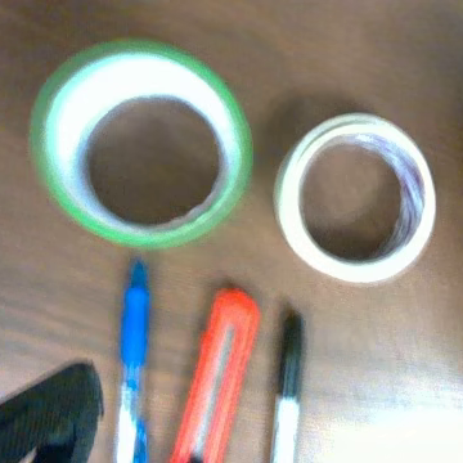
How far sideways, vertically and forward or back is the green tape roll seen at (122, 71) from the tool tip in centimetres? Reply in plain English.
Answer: The fingertips need to go 8.2 cm left, 5.4 cm up and 14.2 cm forward.
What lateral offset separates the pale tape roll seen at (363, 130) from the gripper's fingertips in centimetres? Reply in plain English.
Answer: Looks like 4.1 cm right.
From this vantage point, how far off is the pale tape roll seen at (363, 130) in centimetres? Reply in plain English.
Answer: Somewhere near 24.9 cm.
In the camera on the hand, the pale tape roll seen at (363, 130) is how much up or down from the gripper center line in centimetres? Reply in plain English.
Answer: 1.7 cm up.
